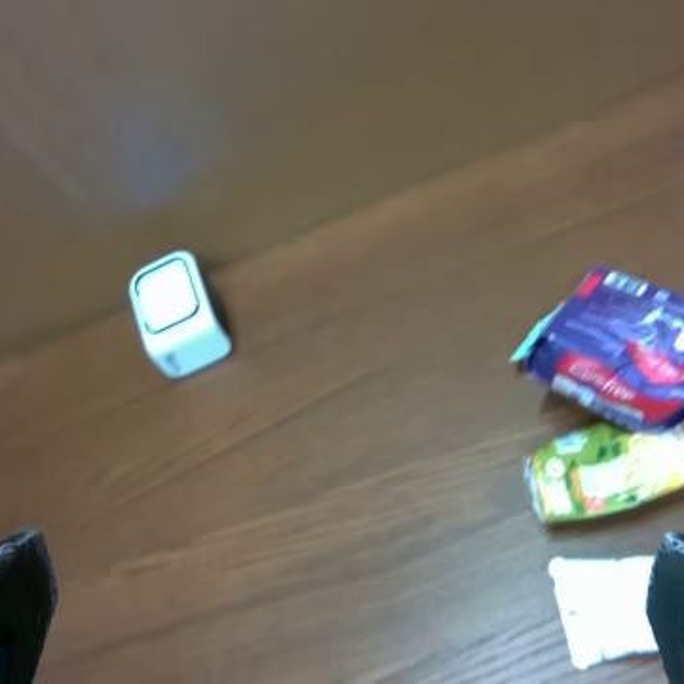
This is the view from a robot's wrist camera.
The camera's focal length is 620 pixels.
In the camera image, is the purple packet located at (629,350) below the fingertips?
No.

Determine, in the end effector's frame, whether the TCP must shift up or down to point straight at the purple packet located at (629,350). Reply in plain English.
For pointing at the purple packet located at (629,350), the required vertical shift in the gripper's own frame is down.

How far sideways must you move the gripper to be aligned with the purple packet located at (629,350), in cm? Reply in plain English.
Relative to the jaws, the side-to-side position of the purple packet located at (629,350) is 21.4 cm right.

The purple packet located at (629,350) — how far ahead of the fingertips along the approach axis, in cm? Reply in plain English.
The along-axis distance from the fingertips to the purple packet located at (629,350) works out to 35.7 cm.

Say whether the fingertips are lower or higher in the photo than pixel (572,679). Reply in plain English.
The fingertips are higher in the photo.

